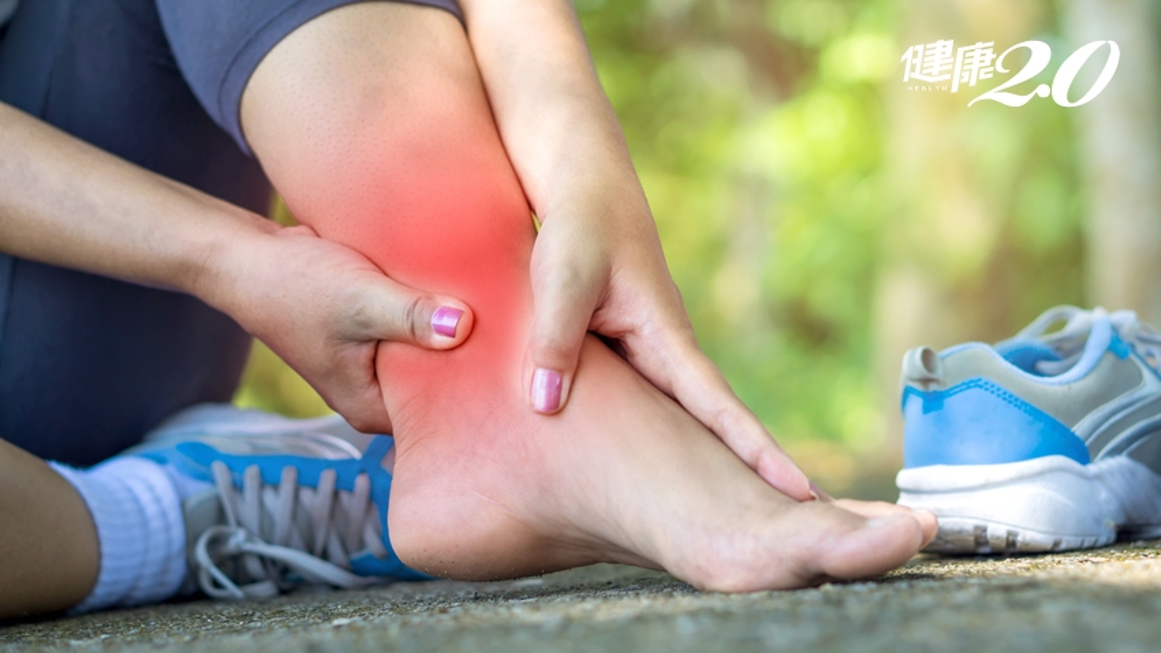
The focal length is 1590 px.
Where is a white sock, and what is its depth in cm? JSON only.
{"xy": [133, 530], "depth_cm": 72.5}
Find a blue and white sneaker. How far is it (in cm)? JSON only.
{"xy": [279, 502], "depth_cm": 75.9}
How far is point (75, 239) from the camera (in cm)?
70.2
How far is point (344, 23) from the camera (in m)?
0.679
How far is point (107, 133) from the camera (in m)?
0.785
